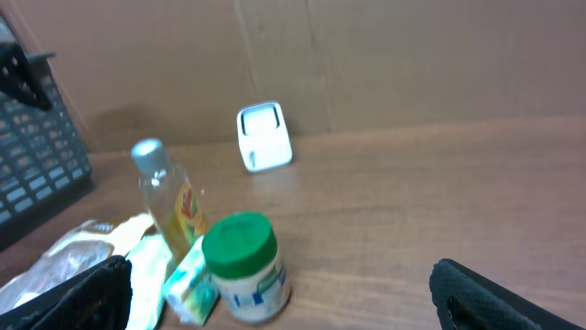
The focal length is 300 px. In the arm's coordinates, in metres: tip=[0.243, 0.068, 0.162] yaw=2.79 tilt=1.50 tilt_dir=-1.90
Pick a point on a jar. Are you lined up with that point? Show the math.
Jar: pixel (244, 262)
Where the gripper would land if lowered vertically: below the picture
Gap right in the picture ≈ -0.062 m
Gap up in the picture ≈ 0.109 m
Picture right, in the arm's axes = (cos(yaw), sin(yaw)) = (cos(2.79), sin(2.79)) = (-0.939, 0.344)
Picture up, in the arm's axes = (-sin(yaw), cos(yaw)) = (-0.344, -0.939)
Move = gap right * picture right + gap up * picture up = -0.062 * (-0.939, 0.344) + 0.109 * (-0.344, -0.939) = (0.021, -0.124) m
New position = tip + move = (0.243, 0.068) + (0.021, -0.124) = (0.264, -0.056) m
Distance to move = sqrt(0.021^2 + (-0.124)^2) = 0.126 m
Lined up (within 0.02 m)? 0.126 >= 0.02, so no
